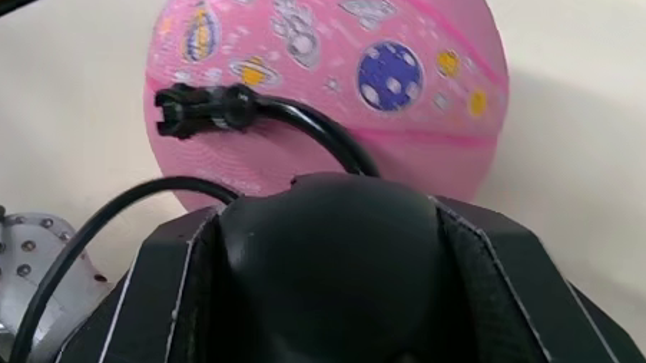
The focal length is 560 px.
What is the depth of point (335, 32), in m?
0.212
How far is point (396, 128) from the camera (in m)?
0.218
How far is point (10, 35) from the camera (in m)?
0.663
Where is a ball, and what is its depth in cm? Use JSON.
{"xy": [333, 10], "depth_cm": 21.4}
